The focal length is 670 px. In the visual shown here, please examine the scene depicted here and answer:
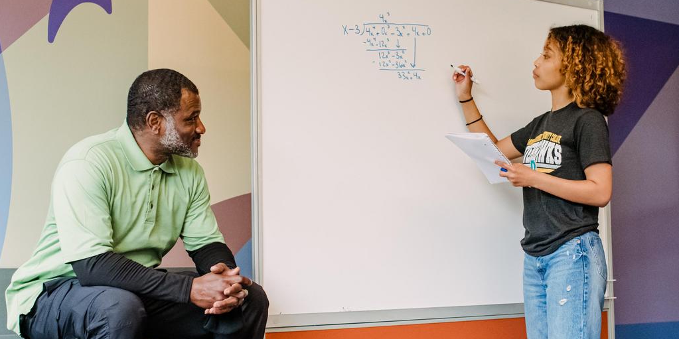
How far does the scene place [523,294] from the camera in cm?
237

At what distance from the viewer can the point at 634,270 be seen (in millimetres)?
3293

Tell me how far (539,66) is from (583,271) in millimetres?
683

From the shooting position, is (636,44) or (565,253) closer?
(565,253)

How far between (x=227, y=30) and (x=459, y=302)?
4.41 ft

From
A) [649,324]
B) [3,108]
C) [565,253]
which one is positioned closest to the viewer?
[565,253]

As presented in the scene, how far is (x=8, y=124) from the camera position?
2.31 m

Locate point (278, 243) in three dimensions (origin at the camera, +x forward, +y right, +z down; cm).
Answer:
(205, -19, 23)

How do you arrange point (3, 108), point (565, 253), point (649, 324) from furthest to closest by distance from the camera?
point (649, 324), point (3, 108), point (565, 253)

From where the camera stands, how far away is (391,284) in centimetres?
221

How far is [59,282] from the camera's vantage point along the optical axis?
1773mm

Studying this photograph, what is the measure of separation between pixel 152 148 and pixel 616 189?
2.33m

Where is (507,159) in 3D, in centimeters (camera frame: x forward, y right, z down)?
(206, 51, -3)

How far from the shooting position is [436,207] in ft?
7.57

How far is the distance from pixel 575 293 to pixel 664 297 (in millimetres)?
1793

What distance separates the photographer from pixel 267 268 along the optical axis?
6.68 ft

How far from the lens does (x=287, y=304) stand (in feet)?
6.74

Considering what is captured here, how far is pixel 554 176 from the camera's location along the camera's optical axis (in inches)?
77.9

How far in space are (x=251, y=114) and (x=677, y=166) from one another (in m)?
2.44

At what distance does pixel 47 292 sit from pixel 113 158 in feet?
1.28

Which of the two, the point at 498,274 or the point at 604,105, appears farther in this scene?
the point at 498,274

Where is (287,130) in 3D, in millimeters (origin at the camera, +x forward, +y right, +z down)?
(2086, -163, -121)

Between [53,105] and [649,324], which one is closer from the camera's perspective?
[53,105]
